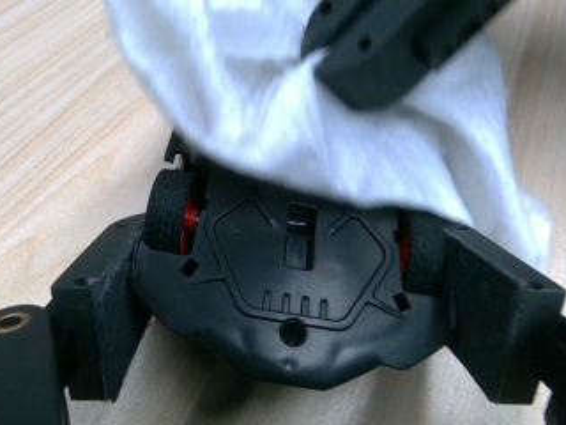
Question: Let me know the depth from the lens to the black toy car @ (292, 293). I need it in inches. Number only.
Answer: 2.8

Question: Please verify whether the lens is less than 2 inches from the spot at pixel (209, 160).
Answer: no

